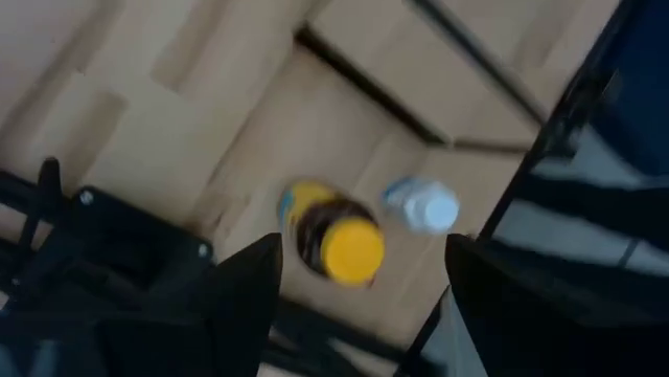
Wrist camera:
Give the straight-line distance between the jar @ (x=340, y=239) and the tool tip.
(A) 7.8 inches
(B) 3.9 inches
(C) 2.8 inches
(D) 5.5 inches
D
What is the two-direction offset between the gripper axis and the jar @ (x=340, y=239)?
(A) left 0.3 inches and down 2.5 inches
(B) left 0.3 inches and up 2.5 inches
A
